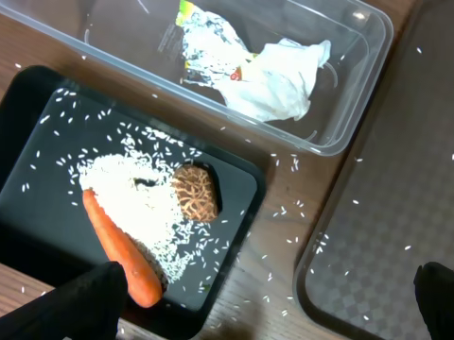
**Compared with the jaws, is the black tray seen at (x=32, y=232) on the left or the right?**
left

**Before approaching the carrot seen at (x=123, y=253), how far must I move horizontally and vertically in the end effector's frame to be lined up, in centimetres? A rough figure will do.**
15 cm left / 14 cm down

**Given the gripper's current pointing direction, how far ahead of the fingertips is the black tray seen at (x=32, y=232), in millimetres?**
195 mm

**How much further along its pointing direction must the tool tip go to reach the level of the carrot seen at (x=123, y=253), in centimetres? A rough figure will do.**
17 cm

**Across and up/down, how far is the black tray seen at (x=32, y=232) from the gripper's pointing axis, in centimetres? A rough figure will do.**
26 cm left / 13 cm down

